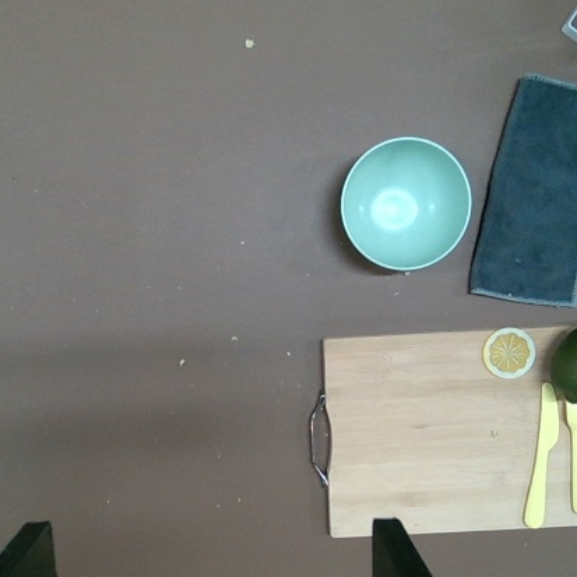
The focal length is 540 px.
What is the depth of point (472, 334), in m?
0.603
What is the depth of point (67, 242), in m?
0.608
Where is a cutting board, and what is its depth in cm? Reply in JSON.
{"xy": [435, 433], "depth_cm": 61.5}
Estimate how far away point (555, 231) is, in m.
0.596
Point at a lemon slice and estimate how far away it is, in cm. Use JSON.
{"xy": [509, 349], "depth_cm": 60.1}
